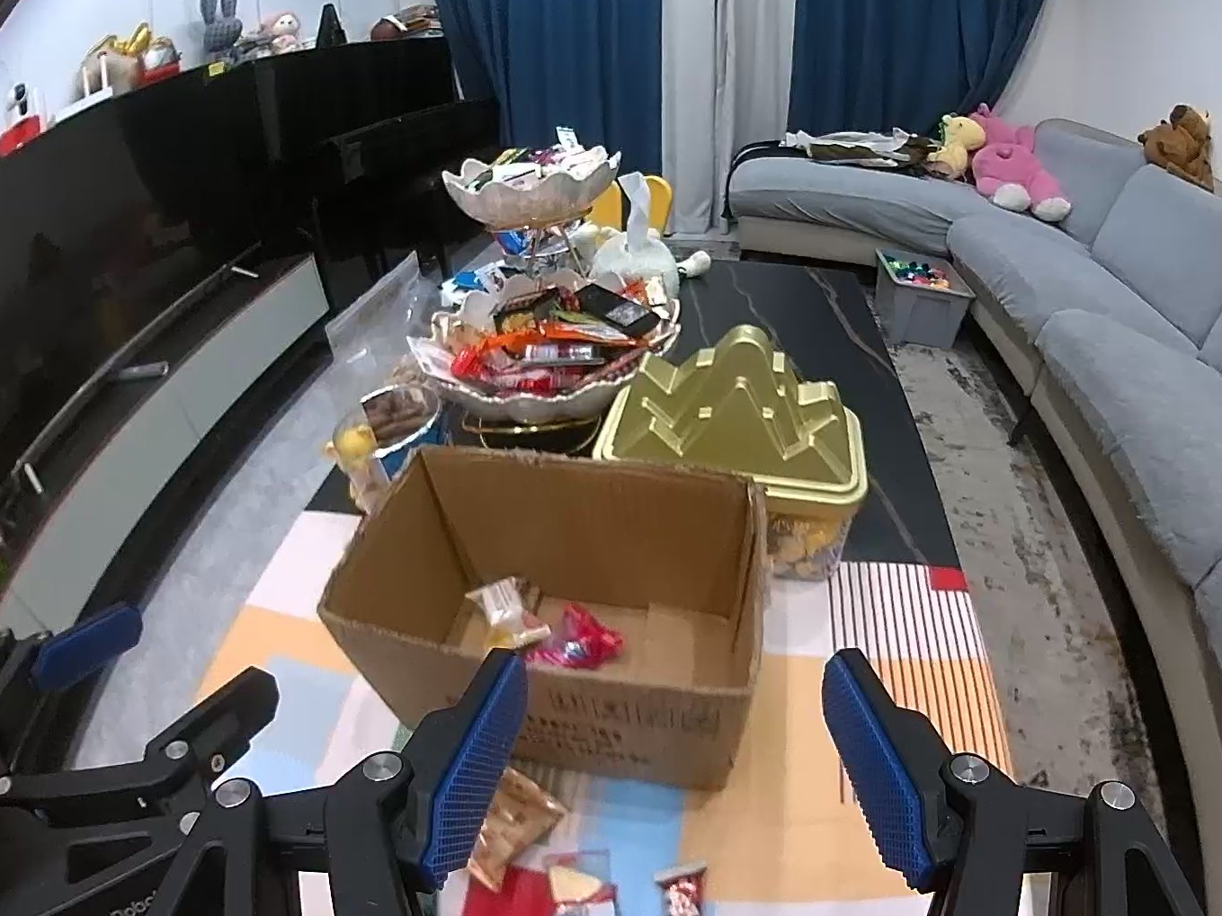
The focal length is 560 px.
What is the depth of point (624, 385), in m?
0.490
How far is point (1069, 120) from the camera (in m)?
1.612
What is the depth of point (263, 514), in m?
1.082
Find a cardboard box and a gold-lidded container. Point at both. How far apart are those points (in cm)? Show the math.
Cardboard box: pixel (659, 551), depth ≈ 38.3 cm
Gold-lidded container: pixel (735, 409), depth ≈ 38.1 cm
Offset across the image ≈ 11.2 cm
Depth offset = 38.3 − 38.1 = 0.2 cm
Total distance = √(offset across the image² + depth offset²) = √(11.2² + 0.2²) = 11.2 cm
